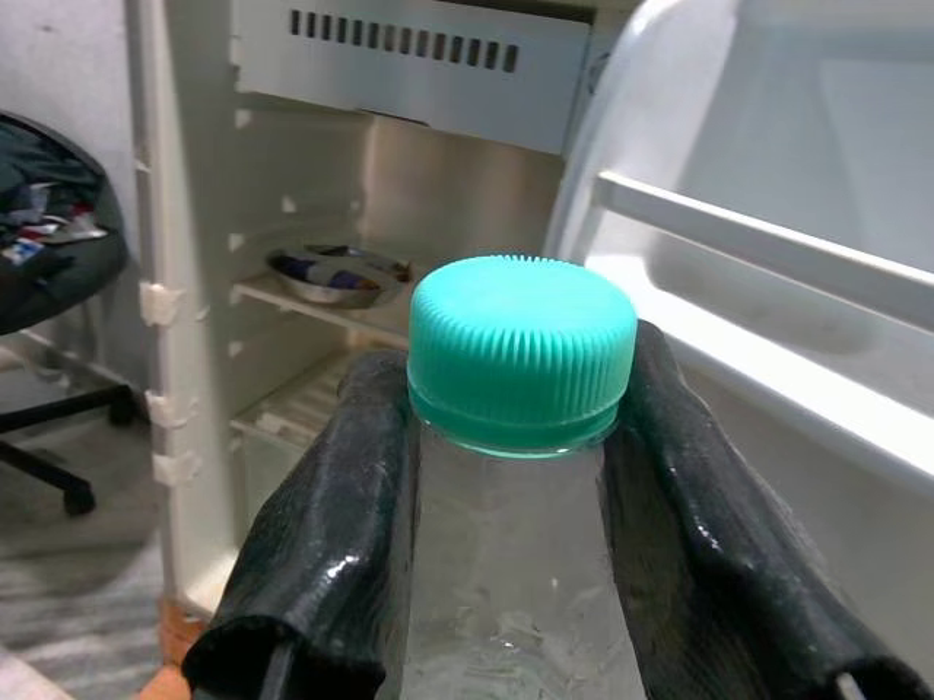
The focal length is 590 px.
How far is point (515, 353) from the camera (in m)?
0.065
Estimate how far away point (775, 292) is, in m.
0.221
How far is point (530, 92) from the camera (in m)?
0.455
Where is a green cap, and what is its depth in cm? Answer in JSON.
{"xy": [523, 341], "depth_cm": 6.5}
